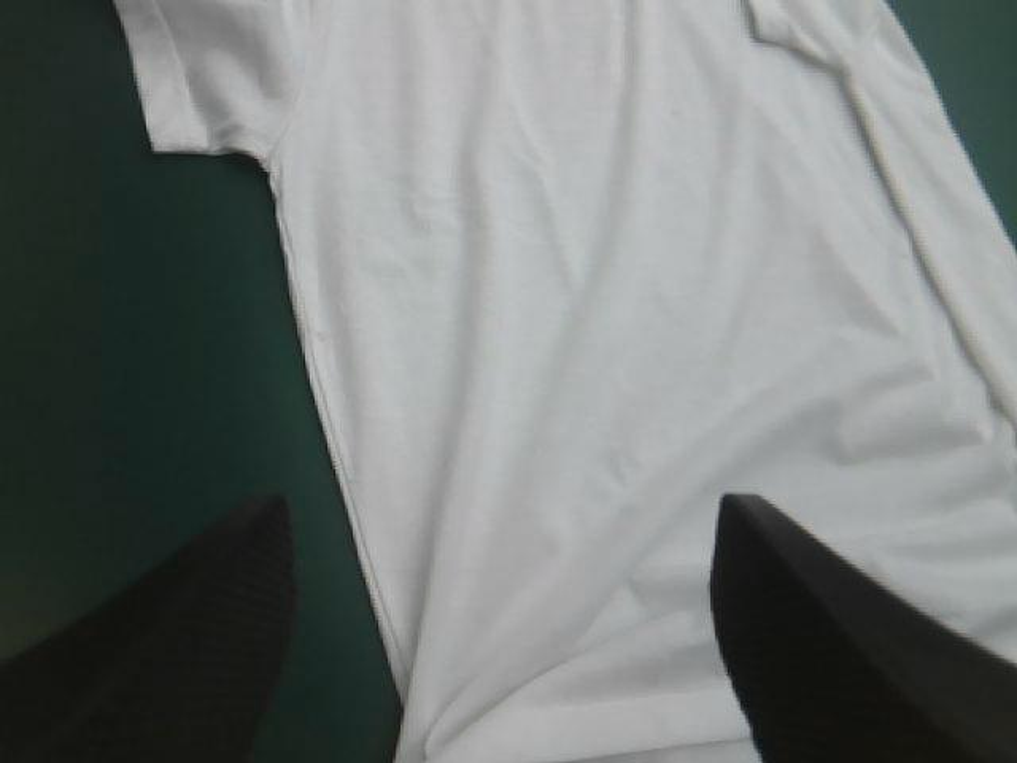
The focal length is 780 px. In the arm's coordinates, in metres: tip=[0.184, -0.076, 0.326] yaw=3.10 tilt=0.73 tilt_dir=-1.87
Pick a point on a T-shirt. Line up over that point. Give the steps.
T-shirt: pixel (636, 348)
Spot straight below the gripper: (387, 596)
Offset right in the image: about 0.125 m
Offset up in the image: about 0.119 m
Image right, in the arm's axes = (cos(yaw), sin(yaw)) = (cos(3.10), sin(3.10)) = (-0.999, 0.042)
Image up, in the arm's axes = (-sin(yaw), cos(yaw)) = (-0.042, -0.999)
Move = offset right * image right + offset up * image up = 0.125 * (-0.999, 0.042) + 0.119 * (-0.042, -0.999) = (-0.130, -0.114) m
New position = tip + move = (0.184, -0.076) + (-0.130, -0.114) = (0.054, -0.190) m
Length of the move = sqrt((-0.130)^2 + (-0.114)^2) = 0.173 m
Lined up before moving (within 0.02 m)? 0.173 >= 0.02, so no
